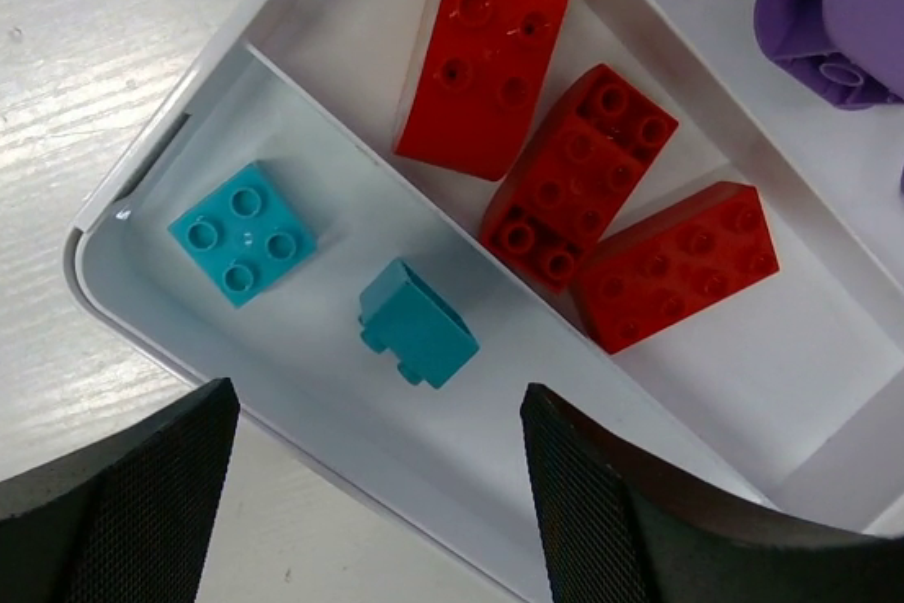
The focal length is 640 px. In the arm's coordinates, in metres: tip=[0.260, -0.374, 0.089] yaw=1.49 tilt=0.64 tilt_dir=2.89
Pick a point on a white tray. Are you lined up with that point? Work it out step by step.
White tray: at (769, 381)
Going straight down, the gripper lands at: (365, 343)
Gap right in the image ~ 0.154 m
Gap up in the image ~ -0.028 m
Image right, in the arm's axes = (cos(yaw), sin(yaw)) = (cos(1.49), sin(1.49)) = (0.081, 0.997)
Image up, in the arm's axes = (-sin(yaw), cos(yaw)) = (-0.997, 0.081)
Move = gap right * image right + gap up * image up = 0.154 * (0.081, 0.997) + (-0.028) * (-0.997, 0.081) = (0.040, 0.151) m
New position = tip + move = (0.260, -0.374) + (0.040, 0.151) = (0.300, -0.223) m
Distance to move = sqrt(0.040**2 + 0.151**2) = 0.156 m
Lined up (within 0.02 m)? 0.156 >= 0.02, so no
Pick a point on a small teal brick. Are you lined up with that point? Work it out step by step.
Small teal brick: at (242, 234)
Going straight down, the gripper lands at: (365, 343)
Gap right in the image ~ -0.036 m
Gap up in the image ~ 0.030 m
Image right, in the arm's axes = (cos(yaw), sin(yaw)) = (cos(1.49), sin(1.49)) = (0.081, 0.997)
Image up, in the arm's axes = (-sin(yaw), cos(yaw)) = (-0.997, 0.081)
Move = gap right * image right + gap up * image up = -0.036 * (0.081, 0.997) + 0.030 * (-0.997, 0.081) = (-0.033, -0.033) m
New position = tip + move = (0.260, -0.374) + (-0.033, -0.033) = (0.227, -0.407) m
Distance to move = sqrt((-0.033)**2 + (-0.033)**2) = 0.047 m
Lined up (within 0.02 m)? 0.047 >= 0.02, so no
